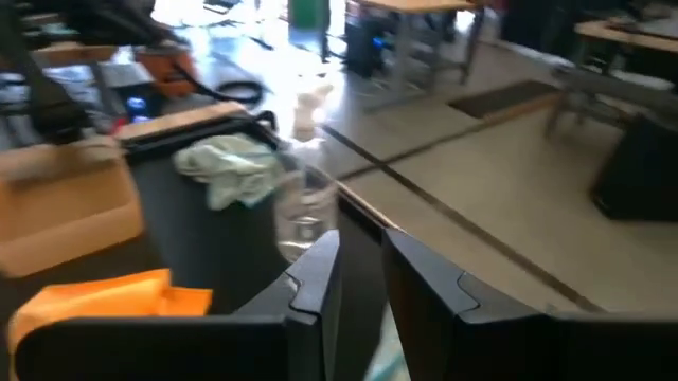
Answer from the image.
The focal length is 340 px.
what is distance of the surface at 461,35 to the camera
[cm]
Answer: Approx. 338.6 cm
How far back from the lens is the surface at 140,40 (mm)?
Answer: Approx. 398 mm
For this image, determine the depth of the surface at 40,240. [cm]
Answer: Approx. 45.9 cm
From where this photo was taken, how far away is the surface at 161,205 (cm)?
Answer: Approx. 61.3 cm
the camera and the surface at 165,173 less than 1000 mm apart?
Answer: Yes
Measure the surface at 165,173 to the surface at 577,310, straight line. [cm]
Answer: Approx. 162.5 cm
